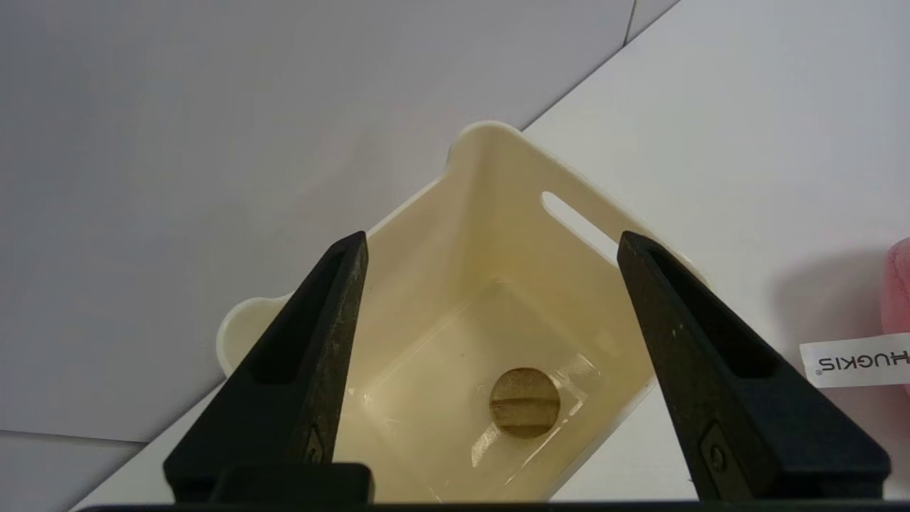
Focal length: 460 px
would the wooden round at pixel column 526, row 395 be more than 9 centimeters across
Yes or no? No.
